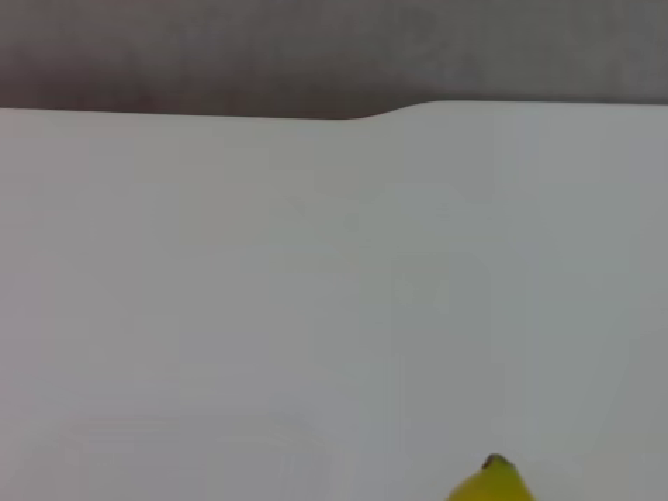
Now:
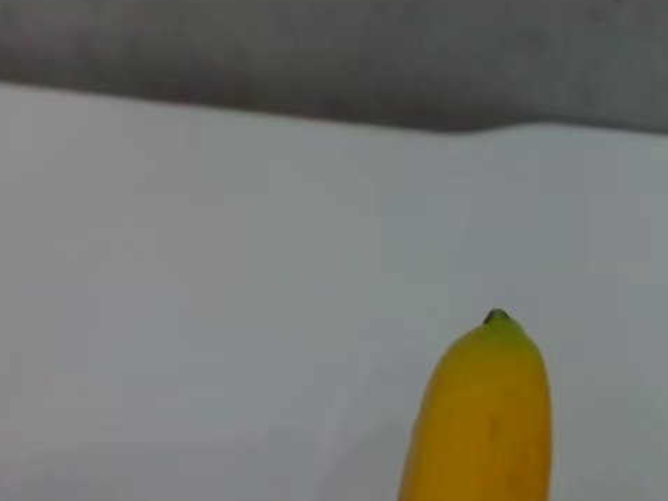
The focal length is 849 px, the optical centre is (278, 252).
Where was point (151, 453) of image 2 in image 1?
[56, 492]
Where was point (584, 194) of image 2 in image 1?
[486, 176]
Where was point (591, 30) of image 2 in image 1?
[480, 8]
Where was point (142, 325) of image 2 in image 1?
[46, 357]
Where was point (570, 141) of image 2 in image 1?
[472, 121]
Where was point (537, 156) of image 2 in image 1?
[440, 140]
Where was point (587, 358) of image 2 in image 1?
[489, 346]
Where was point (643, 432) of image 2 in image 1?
[543, 418]
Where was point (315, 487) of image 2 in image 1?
out of view
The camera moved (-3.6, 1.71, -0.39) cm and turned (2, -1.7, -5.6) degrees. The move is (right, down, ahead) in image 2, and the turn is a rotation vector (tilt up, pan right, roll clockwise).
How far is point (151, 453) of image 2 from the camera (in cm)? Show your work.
In image 1: (56, 492)
Lens distortion: small
Corrected for the turn = (56, 492) rotated by (-2, 1.7, 5.6) degrees = (57, 501)
Disparity in x = 57 - 151 = -94 px
Pixels from centre = 57 - 278 = -221 px
Depth = (focal length · move right - pixels from centre · move ahead) / disparity = (849 · (-3.6) - (-221) · (-0.39)) / (-94) = (-3056.4 - 86.19) / (-94) = -3142.59 / (-94) = 33.4 cm
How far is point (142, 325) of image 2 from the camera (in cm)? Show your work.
In image 1: (46, 357)
Lens distortion: small
Corrected for the turn = (46, 357) rotated by (-2, 1.7, 5.6) degrees = (61, 364)
Disparity in x = 61 - 142 = -81 px
Pixels from centre = 61 - 278 = -217 px
Depth = (focal length · move right - pixels from centre · move ahead) / disparity = (849 · (-3.6) - (-217) · (-0.39)) / (-81) = (-3056.4 - 84.63) / (-81) = -3141.03 / (-81) = 38.8 cm
